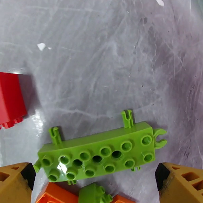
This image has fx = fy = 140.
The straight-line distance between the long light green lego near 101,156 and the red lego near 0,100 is 86 mm.
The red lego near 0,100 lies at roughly 84 mm from the camera.
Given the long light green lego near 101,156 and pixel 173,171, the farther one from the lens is the long light green lego near 101,156.
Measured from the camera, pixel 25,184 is 71 mm away.
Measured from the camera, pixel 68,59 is 114 mm away.
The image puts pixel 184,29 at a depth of 115 mm.
